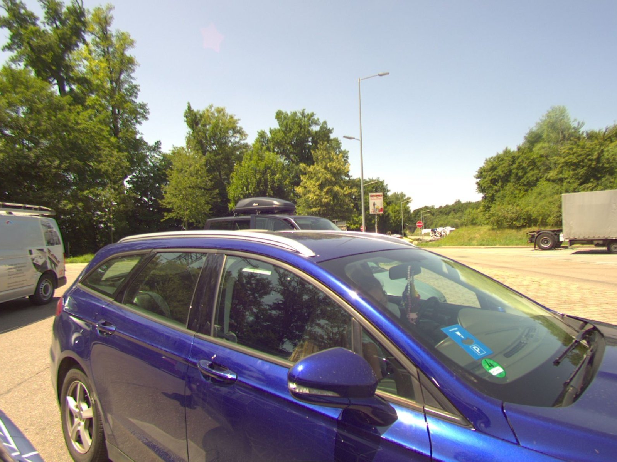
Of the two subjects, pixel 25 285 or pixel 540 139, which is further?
pixel 540 139

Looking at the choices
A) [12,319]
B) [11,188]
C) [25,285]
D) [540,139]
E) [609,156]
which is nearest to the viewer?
[12,319]

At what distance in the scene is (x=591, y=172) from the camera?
116 ft

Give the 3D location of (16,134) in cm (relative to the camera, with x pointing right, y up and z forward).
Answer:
(-2064, 663, 2689)

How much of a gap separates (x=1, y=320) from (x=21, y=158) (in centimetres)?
2100

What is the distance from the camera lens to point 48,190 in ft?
89.4

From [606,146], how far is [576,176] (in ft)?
10.8

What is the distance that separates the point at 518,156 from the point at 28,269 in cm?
5170

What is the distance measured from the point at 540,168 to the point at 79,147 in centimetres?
4853

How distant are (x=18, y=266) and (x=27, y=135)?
26.5 metres

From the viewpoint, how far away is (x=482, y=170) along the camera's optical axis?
49.6m

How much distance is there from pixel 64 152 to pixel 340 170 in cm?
1972

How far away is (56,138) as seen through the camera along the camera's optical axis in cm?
2610

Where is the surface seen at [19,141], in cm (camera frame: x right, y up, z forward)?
(-1900, 571, 2506)

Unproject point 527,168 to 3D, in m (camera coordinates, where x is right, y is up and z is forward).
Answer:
(26.20, 7.23, 46.32)

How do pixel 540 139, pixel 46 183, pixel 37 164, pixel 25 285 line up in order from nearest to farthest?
pixel 25 285 → pixel 37 164 → pixel 46 183 → pixel 540 139

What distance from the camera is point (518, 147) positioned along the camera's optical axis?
49554mm

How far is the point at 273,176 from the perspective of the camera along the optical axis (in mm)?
35624

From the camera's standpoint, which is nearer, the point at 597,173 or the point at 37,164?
the point at 37,164

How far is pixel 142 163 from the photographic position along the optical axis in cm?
4029

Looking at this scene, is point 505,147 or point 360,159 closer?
point 360,159

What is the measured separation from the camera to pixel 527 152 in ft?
161

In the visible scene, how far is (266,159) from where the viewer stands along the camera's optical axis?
35819 mm
